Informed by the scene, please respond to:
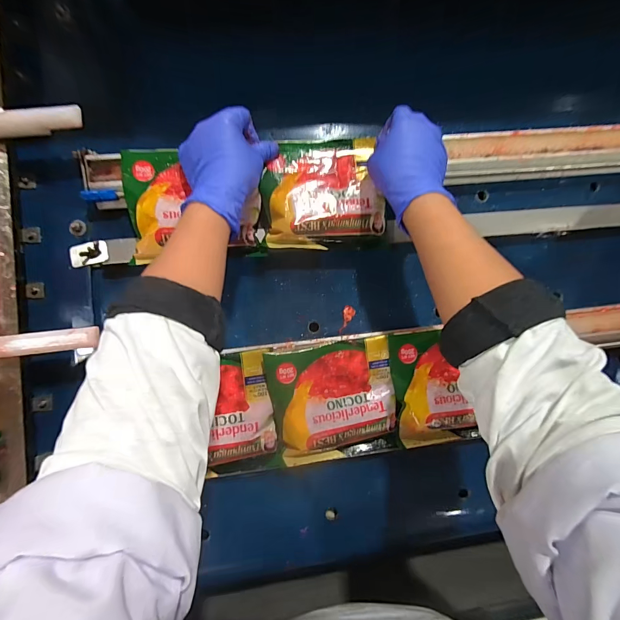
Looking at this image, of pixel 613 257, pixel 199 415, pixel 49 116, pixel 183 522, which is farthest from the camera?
pixel 613 257

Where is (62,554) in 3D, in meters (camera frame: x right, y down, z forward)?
(-0.106, 0.105, 0.143)

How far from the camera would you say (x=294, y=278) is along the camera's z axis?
0.410 metres

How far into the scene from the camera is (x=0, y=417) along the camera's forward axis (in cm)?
33.8

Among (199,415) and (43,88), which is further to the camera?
(43,88)

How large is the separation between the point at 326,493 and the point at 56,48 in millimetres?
625

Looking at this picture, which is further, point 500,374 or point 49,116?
point 49,116

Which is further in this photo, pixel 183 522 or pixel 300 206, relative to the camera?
pixel 300 206

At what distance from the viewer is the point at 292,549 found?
0.390m

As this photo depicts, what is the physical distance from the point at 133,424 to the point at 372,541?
34.5cm

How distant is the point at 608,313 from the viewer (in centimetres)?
41.1

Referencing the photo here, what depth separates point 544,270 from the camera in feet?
1.447

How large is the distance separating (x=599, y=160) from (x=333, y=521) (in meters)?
0.569

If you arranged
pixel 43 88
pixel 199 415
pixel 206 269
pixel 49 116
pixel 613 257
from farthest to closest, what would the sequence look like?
pixel 613 257 > pixel 43 88 > pixel 49 116 > pixel 206 269 > pixel 199 415

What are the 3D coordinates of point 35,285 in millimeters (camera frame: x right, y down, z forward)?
(-307, -27, 374)

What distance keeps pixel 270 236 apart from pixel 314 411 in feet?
0.653

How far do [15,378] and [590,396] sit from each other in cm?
49.2

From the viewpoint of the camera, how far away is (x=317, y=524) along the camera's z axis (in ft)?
1.272

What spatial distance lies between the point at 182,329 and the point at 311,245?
0.653 feet

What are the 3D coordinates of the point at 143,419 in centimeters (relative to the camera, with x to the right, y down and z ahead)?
(-9.9, 6.5, 19.8)

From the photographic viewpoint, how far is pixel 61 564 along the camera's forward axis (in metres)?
0.141

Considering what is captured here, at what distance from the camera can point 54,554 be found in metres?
0.142

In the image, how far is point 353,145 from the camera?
39.6 cm
